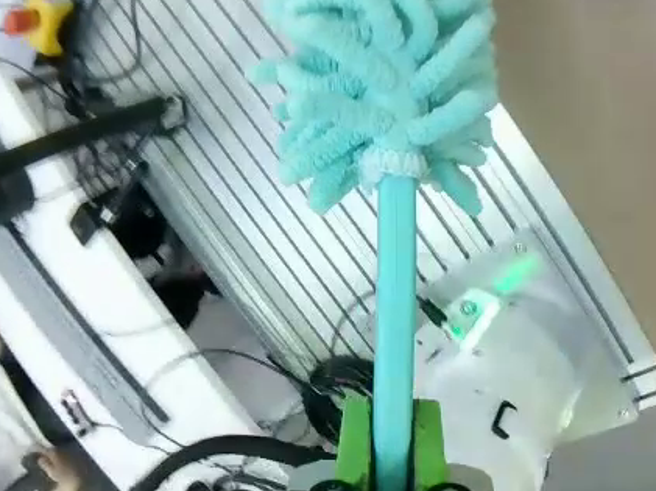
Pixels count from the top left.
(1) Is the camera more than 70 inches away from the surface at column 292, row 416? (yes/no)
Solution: no
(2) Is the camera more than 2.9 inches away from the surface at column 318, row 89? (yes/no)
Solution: yes
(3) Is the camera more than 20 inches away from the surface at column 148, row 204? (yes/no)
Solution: yes
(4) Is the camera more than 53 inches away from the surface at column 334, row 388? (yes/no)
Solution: no
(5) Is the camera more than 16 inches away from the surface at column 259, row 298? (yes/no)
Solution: yes
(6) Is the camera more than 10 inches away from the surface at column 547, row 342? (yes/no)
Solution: yes
